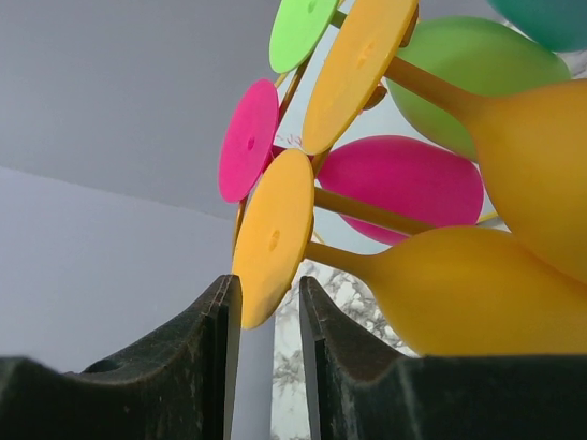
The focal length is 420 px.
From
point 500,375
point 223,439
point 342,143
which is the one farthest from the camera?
point 342,143

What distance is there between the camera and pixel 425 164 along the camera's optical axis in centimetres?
27.6

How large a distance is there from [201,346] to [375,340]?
3.6 cm

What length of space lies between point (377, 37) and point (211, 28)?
1.644ft

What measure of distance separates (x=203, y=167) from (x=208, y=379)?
0.797 meters

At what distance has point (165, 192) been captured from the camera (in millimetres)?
942

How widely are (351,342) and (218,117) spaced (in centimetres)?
68.3

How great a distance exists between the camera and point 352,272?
7.52 inches

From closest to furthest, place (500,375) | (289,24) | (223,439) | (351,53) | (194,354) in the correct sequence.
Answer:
(500,375)
(194,354)
(223,439)
(351,53)
(289,24)

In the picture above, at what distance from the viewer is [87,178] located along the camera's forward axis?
879 mm

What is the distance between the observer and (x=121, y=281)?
0.861m

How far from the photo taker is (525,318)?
0.590 feet

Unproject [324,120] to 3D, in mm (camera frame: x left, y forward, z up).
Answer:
(-11, 147, 34)

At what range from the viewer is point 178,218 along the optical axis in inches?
38.99

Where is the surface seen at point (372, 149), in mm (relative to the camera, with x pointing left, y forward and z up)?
(-52, 277, 46)

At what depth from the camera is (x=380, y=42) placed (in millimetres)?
121

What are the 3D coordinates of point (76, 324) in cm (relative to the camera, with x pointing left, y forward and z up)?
(41.5, 78.5, -20.0)

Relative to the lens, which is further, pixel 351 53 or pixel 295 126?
pixel 295 126

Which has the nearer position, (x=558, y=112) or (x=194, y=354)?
(x=194, y=354)

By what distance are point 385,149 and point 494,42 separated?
0.085 m

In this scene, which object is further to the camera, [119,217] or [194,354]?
[119,217]

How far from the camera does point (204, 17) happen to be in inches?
21.56

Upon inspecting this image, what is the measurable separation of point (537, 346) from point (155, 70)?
607 mm
